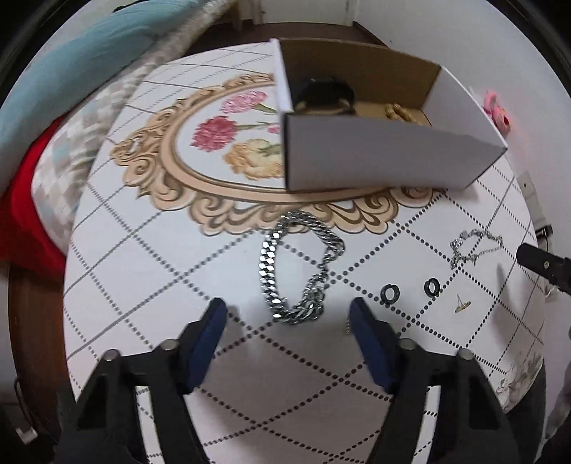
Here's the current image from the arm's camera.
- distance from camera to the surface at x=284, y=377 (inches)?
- 4.6 inches.
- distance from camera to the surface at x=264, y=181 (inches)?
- 6.2 inches.
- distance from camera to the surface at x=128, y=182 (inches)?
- 6.4 inches.
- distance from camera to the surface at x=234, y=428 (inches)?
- 4.1 inches.
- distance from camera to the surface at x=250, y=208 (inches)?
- 6.0 inches.
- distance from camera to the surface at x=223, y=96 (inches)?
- 7.7 inches.
